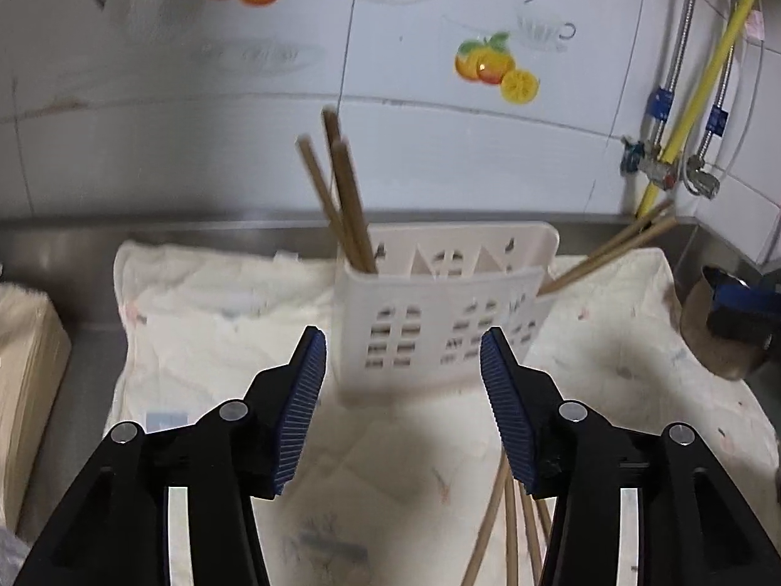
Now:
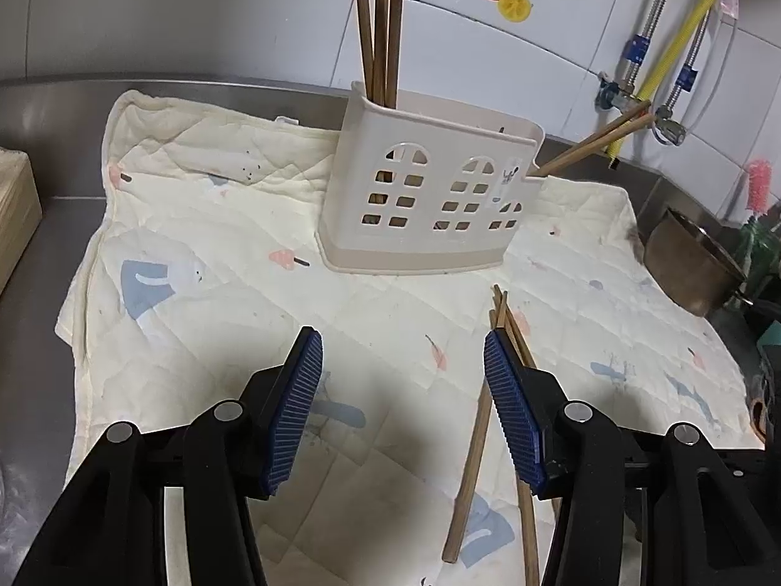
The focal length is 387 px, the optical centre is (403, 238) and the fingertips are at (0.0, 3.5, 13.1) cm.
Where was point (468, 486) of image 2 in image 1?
out of view
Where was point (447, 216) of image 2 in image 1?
[453, 351]
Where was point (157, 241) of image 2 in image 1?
[175, 389]
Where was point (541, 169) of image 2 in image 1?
[555, 282]
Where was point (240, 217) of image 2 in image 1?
[254, 352]
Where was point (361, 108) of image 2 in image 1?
[345, 277]
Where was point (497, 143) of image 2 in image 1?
[497, 283]
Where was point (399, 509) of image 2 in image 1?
out of view
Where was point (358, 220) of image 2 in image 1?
[360, 366]
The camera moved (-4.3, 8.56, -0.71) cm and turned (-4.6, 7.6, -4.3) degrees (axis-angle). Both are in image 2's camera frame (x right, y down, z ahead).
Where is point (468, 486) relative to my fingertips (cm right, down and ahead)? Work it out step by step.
Match in image 1: out of view, so can't triangulate
Estimated depth: about 19.2 cm
Right of the camera: about 3.8 cm
Down from the camera: about 14.6 cm
From the fingertips = (right, down, depth) - fingertips = (3.8, 14.6, 19.2) - (0.0, 3.5, 13.1) = (3.8, 11.1, 6.1) cm
Is that point where the fingertips would close? no
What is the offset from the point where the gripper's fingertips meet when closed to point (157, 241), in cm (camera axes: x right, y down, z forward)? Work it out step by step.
Match in image 1: (175, 389)
Lens distortion: too large to triangulate
Estimated depth: about 25.5 cm
Right of the camera: about -19.0 cm
Down from the camera: about 0.2 cm
From the fingertips = (right, down, depth) - fingertips = (-19.0, 0.2, 25.5) - (0.0, 3.5, 13.1) = (-19.0, -3.3, 12.4) cm
Is that point where the fingertips would close? no
